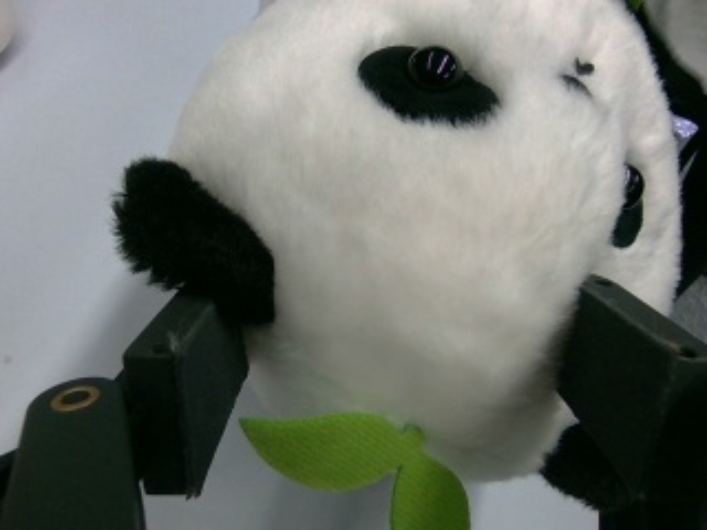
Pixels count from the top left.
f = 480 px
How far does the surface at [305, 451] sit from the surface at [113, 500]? Roughly 3.6 centimeters.
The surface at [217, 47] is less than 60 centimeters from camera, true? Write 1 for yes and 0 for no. 1
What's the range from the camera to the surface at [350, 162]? Depth: 8.2 centimeters.
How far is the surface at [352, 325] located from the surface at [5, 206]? About 17.8 centimeters apart.
